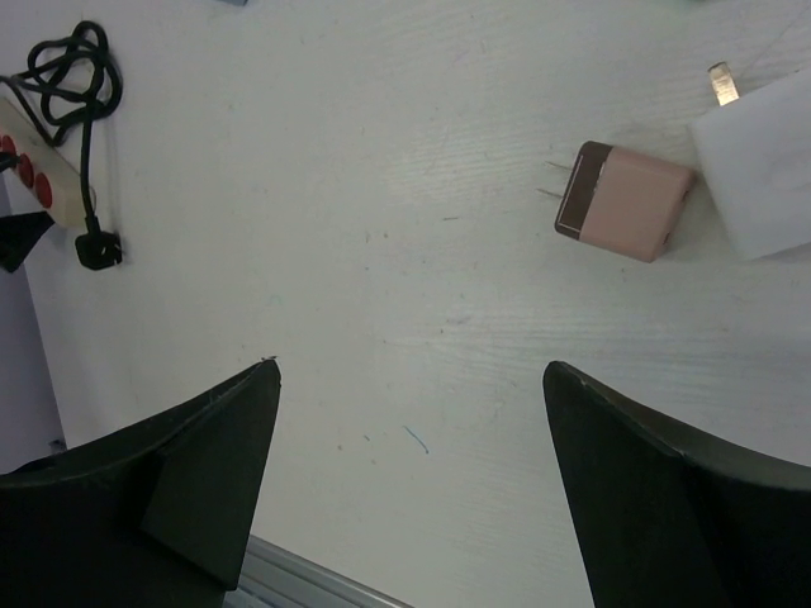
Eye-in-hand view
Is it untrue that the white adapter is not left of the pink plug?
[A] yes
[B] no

[B] no

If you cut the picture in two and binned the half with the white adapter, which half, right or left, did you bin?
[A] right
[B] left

[A] right

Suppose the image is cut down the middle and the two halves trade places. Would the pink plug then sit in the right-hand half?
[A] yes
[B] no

[B] no

